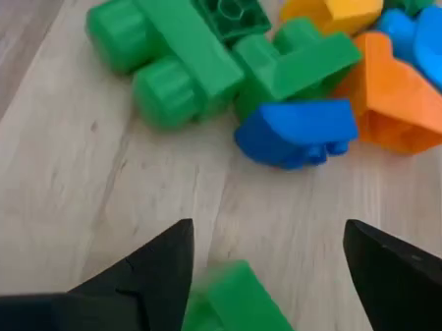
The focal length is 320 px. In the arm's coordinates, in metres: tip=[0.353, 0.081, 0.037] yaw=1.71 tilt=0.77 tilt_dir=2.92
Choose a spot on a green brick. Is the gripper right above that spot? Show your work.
Green brick: at (240, 310)
Spot straight below the gripper: (236, 247)
Gap right in the image ≈ -0.005 m
Gap up in the image ≈ -0.024 m
Image right, in the arm's axes = (cos(yaw), sin(yaw)) = (cos(1.71), sin(1.71)) = (-0.139, 0.990)
Image up, in the arm's axes = (-sin(yaw), cos(yaw)) = (-0.990, -0.139)
Move = gap right * image right + gap up * image up = -0.005 * (-0.139, 0.990) + (-0.024) * (-0.990, -0.139) = (0.024, -0.002) m
Goal = tip + move = (0.353, 0.081) + (0.024, -0.002) = (0.377, 0.079) m
Length of the move = sqrt(0.024^2 + (-0.002)^2) = 0.024 m
Lined up (within 0.02 m)? 0.024 >= 0.02, so no
